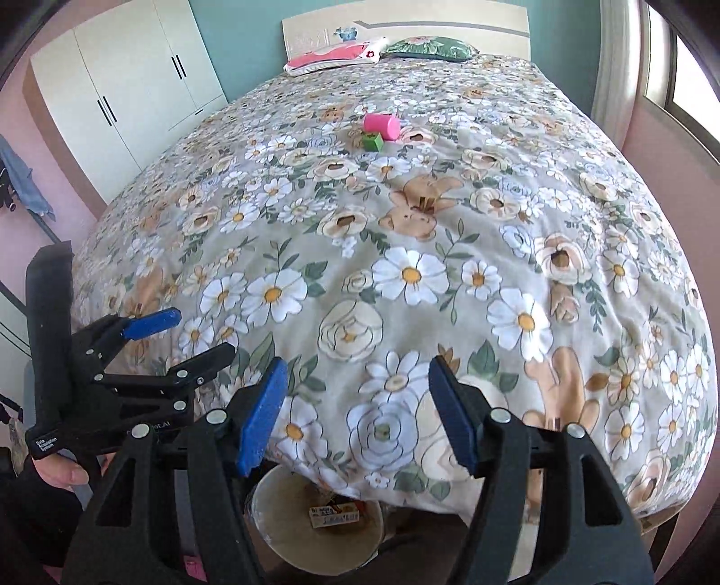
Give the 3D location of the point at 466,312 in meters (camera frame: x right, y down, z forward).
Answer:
(0.105, 0.016, 0.249)

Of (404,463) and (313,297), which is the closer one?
(404,463)

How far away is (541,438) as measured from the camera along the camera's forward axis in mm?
67

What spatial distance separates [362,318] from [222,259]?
0.782 ft

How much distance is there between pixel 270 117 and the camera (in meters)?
0.80

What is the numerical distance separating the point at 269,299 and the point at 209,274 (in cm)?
13.1

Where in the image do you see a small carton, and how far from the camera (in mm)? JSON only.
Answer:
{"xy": [333, 515], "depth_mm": 512}

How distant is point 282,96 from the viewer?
1.01m

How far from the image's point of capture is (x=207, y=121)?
106.7cm

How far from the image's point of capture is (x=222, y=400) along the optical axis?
272 mm

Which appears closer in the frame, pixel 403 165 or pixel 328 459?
pixel 328 459

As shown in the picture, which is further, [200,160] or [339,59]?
[339,59]

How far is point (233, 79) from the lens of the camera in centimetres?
183.2

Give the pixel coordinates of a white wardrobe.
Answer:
(121, 81)

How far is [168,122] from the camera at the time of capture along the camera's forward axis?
61.55 inches

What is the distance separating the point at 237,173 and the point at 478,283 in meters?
0.53

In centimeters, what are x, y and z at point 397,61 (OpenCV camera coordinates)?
(23.3, -132.4, 113.7)

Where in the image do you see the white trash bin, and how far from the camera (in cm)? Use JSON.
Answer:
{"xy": [288, 526], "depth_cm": 41.0}

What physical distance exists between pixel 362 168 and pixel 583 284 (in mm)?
399

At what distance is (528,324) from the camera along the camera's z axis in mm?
231
